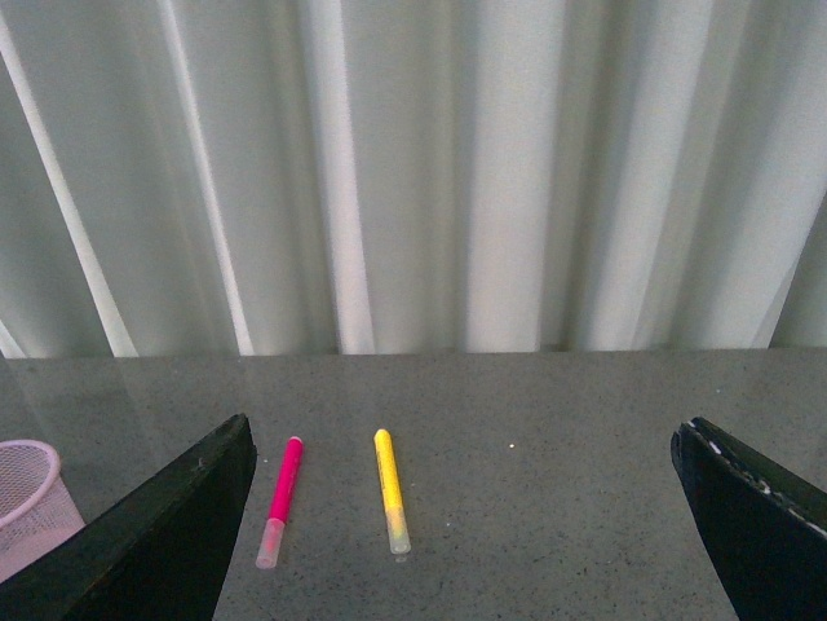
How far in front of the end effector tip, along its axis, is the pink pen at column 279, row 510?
21.7 centimetres.
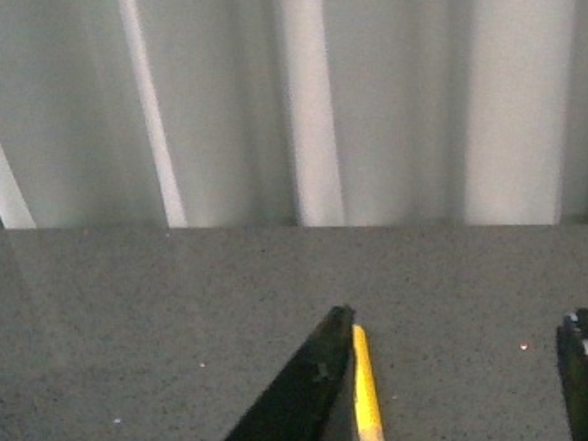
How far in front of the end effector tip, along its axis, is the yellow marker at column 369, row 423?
22.1 centimetres.
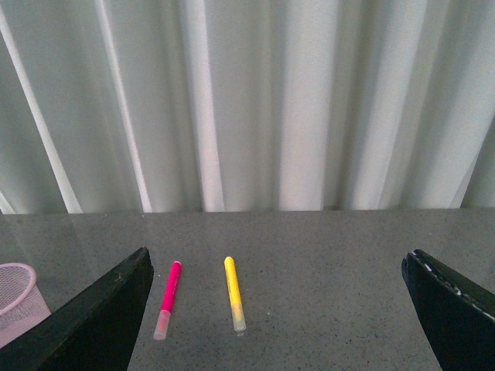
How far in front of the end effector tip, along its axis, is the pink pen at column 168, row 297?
23.0 centimetres.
